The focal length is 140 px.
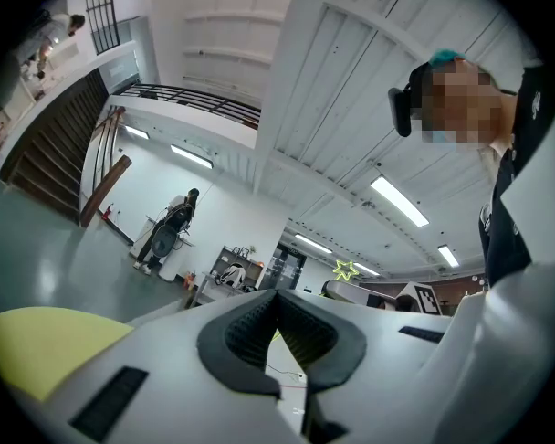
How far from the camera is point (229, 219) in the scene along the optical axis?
2.817m

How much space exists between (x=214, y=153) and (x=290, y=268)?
4.147 meters

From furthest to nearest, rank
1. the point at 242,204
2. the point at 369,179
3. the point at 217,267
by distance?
the point at 242,204, the point at 217,267, the point at 369,179

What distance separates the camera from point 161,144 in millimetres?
2895

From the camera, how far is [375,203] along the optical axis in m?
2.138

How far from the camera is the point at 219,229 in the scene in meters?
2.693

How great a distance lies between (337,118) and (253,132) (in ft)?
4.473

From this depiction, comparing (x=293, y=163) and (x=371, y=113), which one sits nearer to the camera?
(x=371, y=113)

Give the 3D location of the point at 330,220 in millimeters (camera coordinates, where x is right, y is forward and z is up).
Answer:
(1271, 3179, 34)

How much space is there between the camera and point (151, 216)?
2.373 metres

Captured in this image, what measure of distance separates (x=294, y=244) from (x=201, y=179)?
344.6 centimetres

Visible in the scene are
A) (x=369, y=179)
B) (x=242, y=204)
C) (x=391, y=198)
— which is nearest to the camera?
(x=391, y=198)

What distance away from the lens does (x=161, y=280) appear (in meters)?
1.645

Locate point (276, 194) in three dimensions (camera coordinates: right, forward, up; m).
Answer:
(-0.031, 3.134, 0.641)

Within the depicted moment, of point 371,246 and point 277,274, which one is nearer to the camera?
point 371,246

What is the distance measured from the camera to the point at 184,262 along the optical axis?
230.4 centimetres

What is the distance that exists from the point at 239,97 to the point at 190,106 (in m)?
1.168

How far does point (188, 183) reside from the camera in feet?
9.271

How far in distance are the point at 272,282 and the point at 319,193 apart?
3.328 meters

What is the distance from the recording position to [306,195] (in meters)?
2.762

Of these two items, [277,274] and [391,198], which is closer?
[391,198]

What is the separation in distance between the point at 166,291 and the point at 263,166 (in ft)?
7.823

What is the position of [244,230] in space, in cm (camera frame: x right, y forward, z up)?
(-69.5, 283.0, -18.1)
